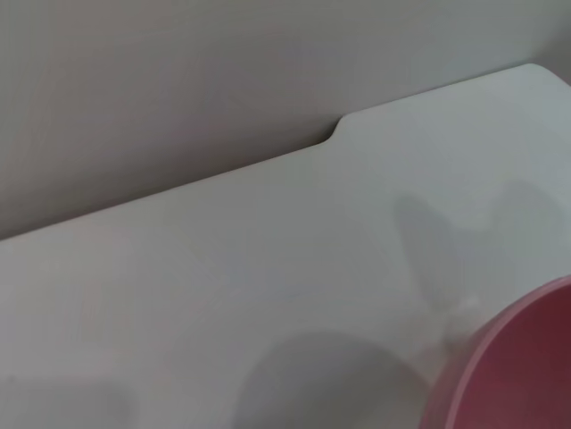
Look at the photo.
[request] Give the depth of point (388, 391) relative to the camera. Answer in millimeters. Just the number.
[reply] 329
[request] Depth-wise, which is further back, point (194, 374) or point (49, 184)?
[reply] point (49, 184)
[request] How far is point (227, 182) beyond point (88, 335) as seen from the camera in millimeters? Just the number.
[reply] 111
